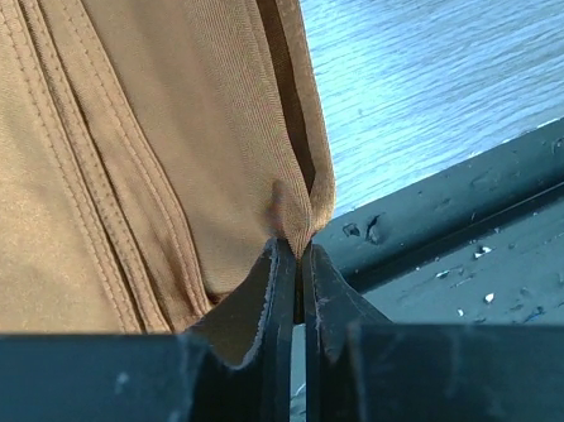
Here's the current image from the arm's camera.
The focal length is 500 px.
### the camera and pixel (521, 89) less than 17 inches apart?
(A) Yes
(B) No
A

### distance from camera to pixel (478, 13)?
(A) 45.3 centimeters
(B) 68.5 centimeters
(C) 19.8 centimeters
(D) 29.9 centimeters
C

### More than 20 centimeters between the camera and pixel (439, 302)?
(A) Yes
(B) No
A

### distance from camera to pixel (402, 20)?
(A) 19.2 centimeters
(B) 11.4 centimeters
A

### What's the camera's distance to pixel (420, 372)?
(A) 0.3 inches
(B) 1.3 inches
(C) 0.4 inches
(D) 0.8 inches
B

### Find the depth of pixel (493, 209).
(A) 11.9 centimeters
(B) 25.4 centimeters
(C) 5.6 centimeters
B

